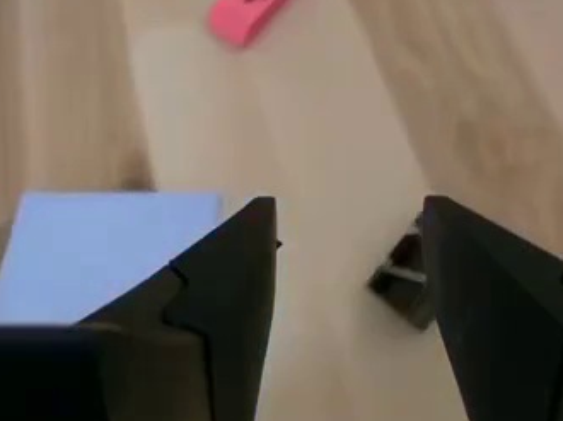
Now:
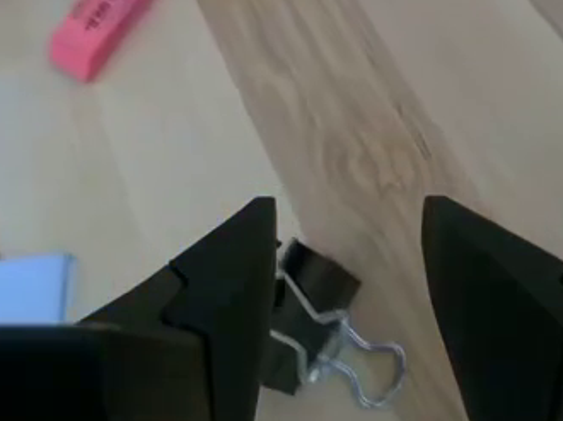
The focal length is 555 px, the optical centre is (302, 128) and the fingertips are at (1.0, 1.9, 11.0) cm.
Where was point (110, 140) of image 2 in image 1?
[260, 101]
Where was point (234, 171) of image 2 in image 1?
[372, 140]
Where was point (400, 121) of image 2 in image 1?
[527, 116]
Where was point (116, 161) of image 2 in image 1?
[266, 119]
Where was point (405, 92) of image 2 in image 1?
[534, 93]
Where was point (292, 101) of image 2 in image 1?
[429, 87]
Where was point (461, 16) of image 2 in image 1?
out of view
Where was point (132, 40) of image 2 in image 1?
[283, 16]
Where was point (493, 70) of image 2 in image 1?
out of view
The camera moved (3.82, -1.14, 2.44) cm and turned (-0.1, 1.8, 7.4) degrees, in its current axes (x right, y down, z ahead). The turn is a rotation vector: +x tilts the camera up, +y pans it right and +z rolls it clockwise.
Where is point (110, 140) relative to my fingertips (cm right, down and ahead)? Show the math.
In image 1: (260, 101)
Lens distortion: small
Corrected for the turn = (260, 101) rotated by (0.1, -1.8, -7.4) degrees = (239, 107)
Parallax in x = 239 − 110 = 129 px
Pixels from centre = 239 − 302 = -63 px
Depth = (focal length × move right − pixels from centre × move ahead) / parallax = (555 × 3.82 − (-63) × 2.44) / 129 = (2120.1 − (-153.72)) / 129 = 2273.82 / 129 = 17.6 cm
Right of the camera = (x − centre x) × depth / focal length = (110 − 302) × 17.6 / 555 = -6.1 cm
Down from the camera = (y − centre y) × depth / focal length = (140 − 128) × 17.6 / 555 = 0.4 cm
Offset = (right, down, depth) − fingertips = (-6.1, 0.4, 17.6) − (1.0, 1.9, 11.0) = (-7.1, -1.5, 6.6) cm
Between the fingers? no
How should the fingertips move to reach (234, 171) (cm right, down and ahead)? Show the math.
In image 1: (372, 140)
Lens distortion: small
Corrected for the turn = (372, 140) rotated by (0.1, -1.8, -7.4) degrees = (355, 131)
Parallax in x = 355 − 234 = 121 px
Pixels from centre = 355 − 302 = 53 px
Depth = (focal length × move right − pixels from centre × move ahead) / parallax = (555 × 3.82 − 53 × 2.44) / 121 = (2120.1 − 129.32) / 121 = 1990.78 / 121 = 16.5 cm
Right of the camera = (x − centre x) × depth / focal length = (234 − 302) × 16.5 / 555 = -2.0 cm
Down from the camera = (y − centre y) × depth / focal length = (171 − 128) × 16.5 / 555 = 1.3 cm
Offset = (right, down, depth) − fingertips = (-2.0, 1.3, 16.5) − (1.0, 1.9, 11.0) = (-3.0, -0.6, 5.5) cm
Between the fingers? no
